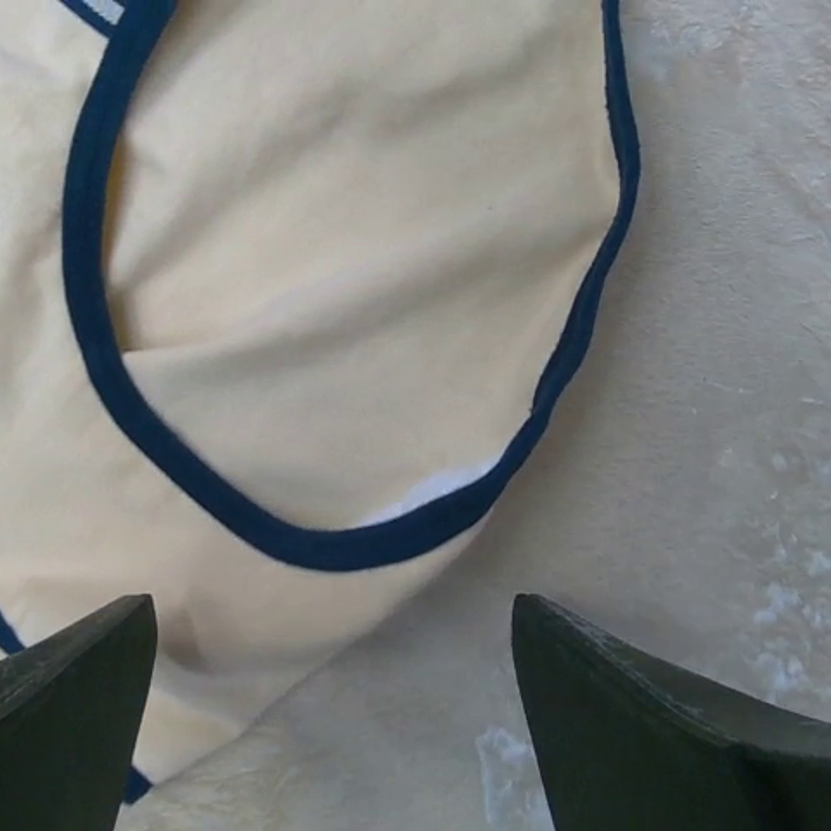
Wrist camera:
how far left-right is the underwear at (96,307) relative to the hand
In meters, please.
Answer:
0.052 m left
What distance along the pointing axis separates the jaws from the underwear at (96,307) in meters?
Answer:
around 0.060 m
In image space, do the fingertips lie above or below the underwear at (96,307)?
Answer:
below
